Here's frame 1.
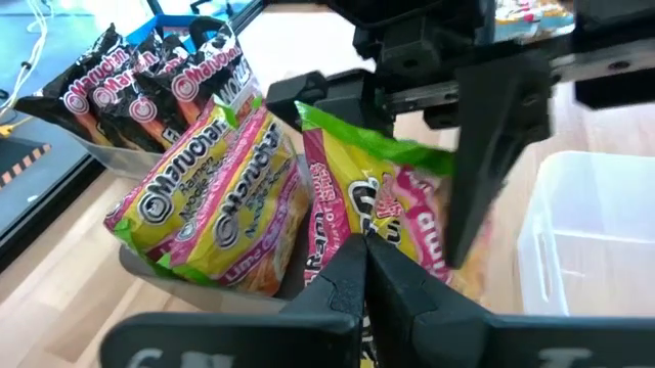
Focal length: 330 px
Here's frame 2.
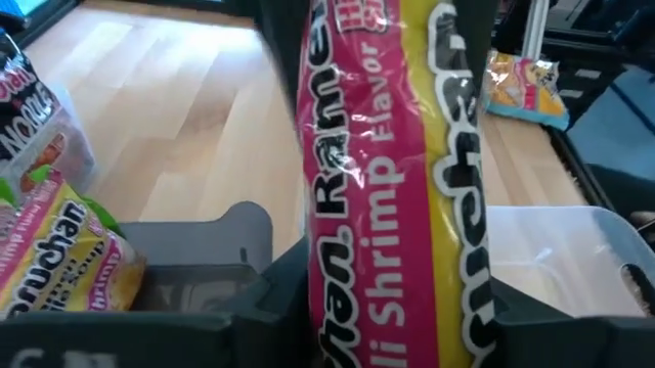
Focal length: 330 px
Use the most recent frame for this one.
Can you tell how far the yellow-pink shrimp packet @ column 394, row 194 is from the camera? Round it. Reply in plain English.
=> The depth at the yellow-pink shrimp packet @ column 394, row 194 is 2 in.
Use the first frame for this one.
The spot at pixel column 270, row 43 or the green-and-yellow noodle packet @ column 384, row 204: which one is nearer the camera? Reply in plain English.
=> The nearer to the camera, of the spot at pixel column 270, row 43 and the green-and-yellow noodle packet @ column 384, row 204, is the green-and-yellow noodle packet @ column 384, row 204.
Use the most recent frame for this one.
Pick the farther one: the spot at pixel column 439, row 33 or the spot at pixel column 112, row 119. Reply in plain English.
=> Comparing how far the spot at pixel column 439, row 33 and the spot at pixel column 112, row 119 are from the camera, the farther is the spot at pixel column 112, row 119.
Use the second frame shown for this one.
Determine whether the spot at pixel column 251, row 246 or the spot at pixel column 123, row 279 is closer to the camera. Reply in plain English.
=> Weighing the spot at pixel column 251, row 246 against the spot at pixel column 123, row 279 for camera distance, the nearer is the spot at pixel column 123, row 279.
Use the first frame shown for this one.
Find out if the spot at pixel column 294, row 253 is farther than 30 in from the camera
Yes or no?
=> no
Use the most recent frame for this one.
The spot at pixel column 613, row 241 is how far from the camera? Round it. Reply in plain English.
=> Measured from the camera, the spot at pixel column 613, row 241 is 14 in away.
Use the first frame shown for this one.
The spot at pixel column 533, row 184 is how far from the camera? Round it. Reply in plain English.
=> The depth of the spot at pixel column 533, row 184 is 12 in.
